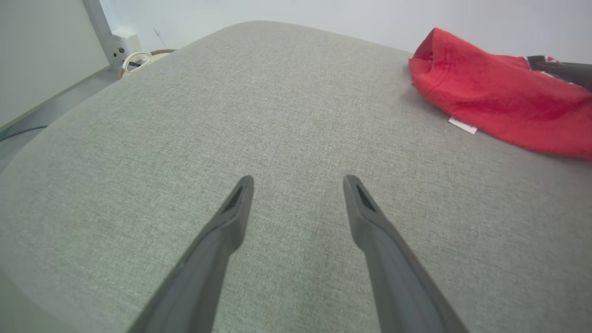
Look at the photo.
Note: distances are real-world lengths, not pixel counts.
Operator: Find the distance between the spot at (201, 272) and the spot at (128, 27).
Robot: 96.5 cm
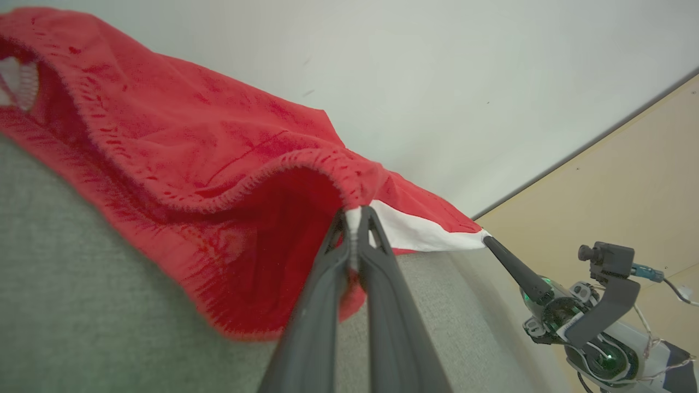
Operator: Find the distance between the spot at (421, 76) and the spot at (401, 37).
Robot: 8.3 cm
